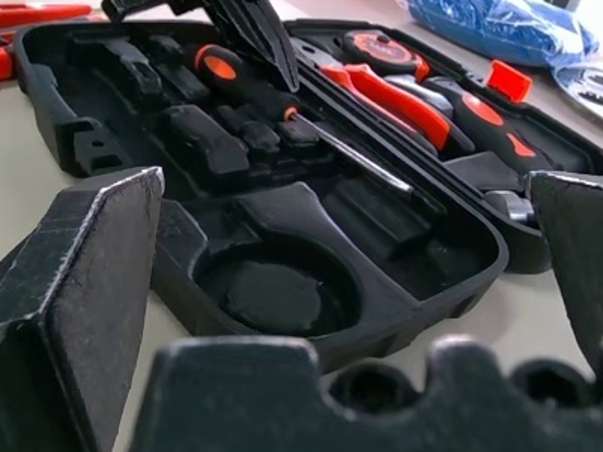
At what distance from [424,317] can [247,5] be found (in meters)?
0.20

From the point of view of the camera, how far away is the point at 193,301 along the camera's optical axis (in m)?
0.19

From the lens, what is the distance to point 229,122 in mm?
288

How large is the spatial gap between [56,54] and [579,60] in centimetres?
46.8

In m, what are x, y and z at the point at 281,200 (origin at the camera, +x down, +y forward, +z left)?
(-0.011, 0.245, 0.008)

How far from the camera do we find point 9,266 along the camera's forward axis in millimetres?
65

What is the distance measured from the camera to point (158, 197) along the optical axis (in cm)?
10.4

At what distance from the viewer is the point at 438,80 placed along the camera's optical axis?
0.39 meters

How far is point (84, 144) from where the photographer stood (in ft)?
0.76

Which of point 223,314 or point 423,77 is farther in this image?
point 423,77

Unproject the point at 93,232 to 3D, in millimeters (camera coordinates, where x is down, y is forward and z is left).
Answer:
(1, 70, 24)

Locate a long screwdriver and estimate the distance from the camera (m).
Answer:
(286, 113), 0.302 m

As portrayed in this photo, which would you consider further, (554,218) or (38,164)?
(38,164)

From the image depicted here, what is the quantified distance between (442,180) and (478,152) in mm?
68

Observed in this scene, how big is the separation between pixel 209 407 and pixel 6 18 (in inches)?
14.04

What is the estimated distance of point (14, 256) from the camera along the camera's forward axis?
2.67 inches

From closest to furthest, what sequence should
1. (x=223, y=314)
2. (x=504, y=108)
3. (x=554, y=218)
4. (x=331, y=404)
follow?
(x=331, y=404), (x=554, y=218), (x=223, y=314), (x=504, y=108)

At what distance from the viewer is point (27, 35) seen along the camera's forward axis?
288 mm
